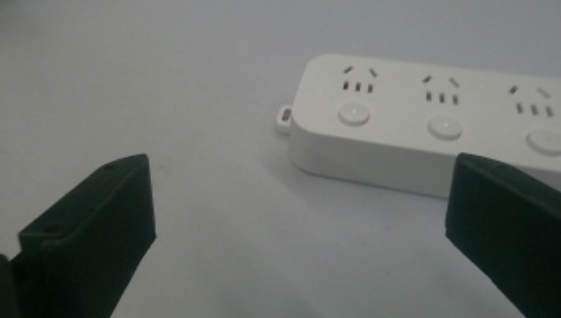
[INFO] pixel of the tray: not in view
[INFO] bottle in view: no
